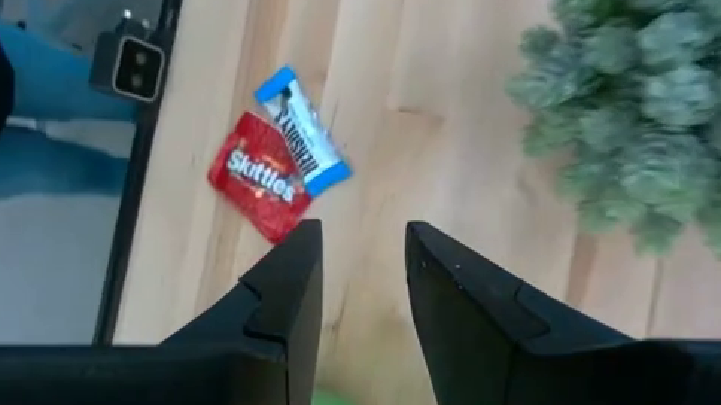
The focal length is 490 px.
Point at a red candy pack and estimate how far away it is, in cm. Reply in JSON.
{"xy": [253, 176], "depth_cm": 35.6}
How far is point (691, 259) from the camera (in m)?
0.264
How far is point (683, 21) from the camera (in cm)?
15.9
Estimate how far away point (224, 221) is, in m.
0.368
